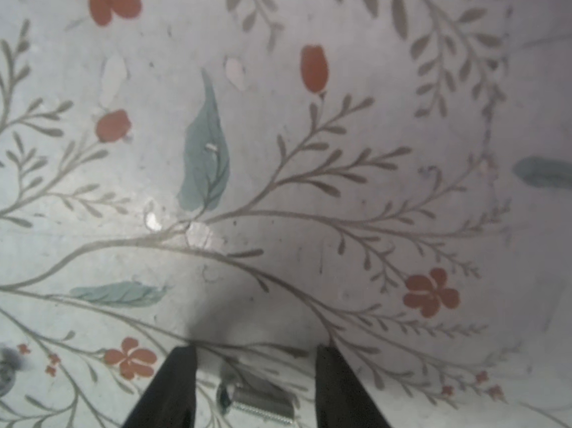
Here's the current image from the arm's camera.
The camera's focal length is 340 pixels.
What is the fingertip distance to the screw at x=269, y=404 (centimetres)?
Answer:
1.7cm
